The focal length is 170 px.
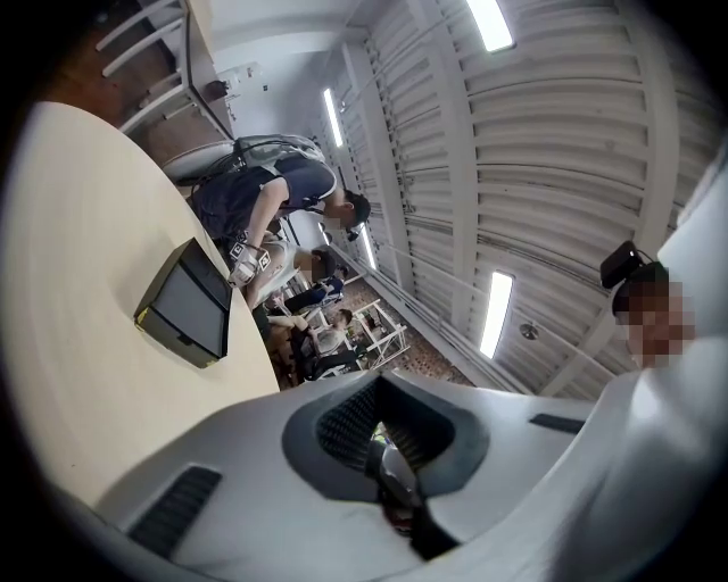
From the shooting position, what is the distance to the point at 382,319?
3092mm

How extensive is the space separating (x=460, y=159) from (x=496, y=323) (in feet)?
5.178

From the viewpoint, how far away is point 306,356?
6.037 feet

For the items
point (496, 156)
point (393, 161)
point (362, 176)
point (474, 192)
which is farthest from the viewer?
point (362, 176)

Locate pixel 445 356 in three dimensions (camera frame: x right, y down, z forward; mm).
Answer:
(1221, 1083, 2529)

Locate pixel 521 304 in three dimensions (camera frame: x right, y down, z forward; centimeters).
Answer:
(172.4, 17.2, 157.4)

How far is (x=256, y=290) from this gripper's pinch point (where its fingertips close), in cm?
96.1

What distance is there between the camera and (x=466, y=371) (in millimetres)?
2196

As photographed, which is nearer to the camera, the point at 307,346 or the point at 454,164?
the point at 454,164

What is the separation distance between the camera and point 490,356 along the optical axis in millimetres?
1572

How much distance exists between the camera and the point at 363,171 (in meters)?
3.486

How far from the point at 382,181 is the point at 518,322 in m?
2.819

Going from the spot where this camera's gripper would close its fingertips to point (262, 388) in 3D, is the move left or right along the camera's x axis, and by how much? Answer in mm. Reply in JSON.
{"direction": "left", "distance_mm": 376}

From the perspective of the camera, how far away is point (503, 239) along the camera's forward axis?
1.508 meters

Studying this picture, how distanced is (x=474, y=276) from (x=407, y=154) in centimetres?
199.8

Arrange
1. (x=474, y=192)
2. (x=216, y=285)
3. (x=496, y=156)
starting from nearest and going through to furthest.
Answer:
1. (x=216, y=285)
2. (x=496, y=156)
3. (x=474, y=192)

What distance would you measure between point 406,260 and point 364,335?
1670 millimetres

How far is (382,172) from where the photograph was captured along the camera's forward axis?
2.498 m

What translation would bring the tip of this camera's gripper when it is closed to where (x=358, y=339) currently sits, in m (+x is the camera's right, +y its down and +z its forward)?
(-0.184, 0.831, 2.832)

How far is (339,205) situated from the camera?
0.762 meters

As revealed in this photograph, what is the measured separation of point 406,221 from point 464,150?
68.90 inches

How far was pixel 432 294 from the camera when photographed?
3.236 m

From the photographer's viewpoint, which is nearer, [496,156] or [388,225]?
[496,156]

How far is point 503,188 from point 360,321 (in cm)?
275.0

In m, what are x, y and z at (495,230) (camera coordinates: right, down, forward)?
(1.345, -0.628, 1.547)

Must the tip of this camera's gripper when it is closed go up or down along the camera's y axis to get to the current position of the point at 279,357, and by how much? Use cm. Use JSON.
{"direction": "down", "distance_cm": 79.5}
